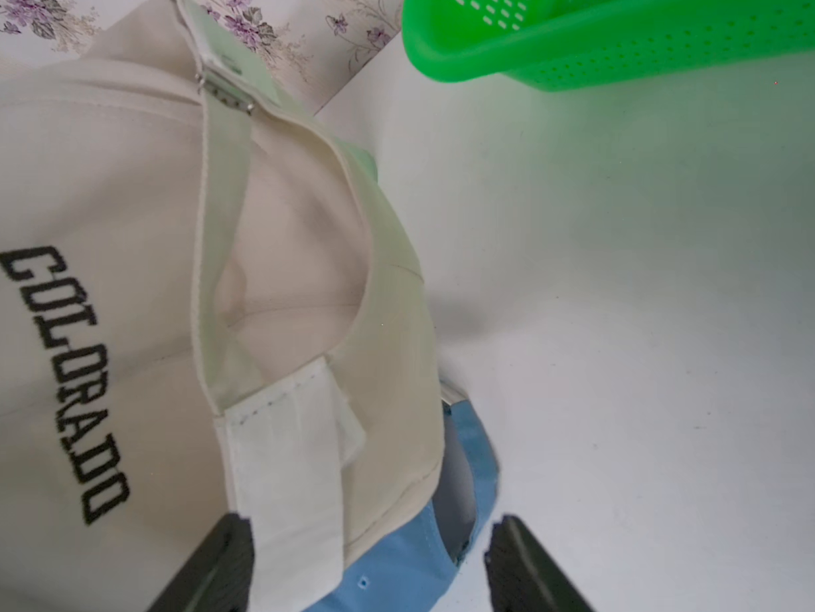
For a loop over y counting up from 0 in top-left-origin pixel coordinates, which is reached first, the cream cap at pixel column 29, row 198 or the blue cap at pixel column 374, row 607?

the cream cap

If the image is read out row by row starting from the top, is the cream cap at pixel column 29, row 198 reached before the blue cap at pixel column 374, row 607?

yes

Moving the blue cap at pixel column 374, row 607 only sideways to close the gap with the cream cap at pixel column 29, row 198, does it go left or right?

left

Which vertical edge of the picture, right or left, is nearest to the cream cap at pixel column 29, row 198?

left

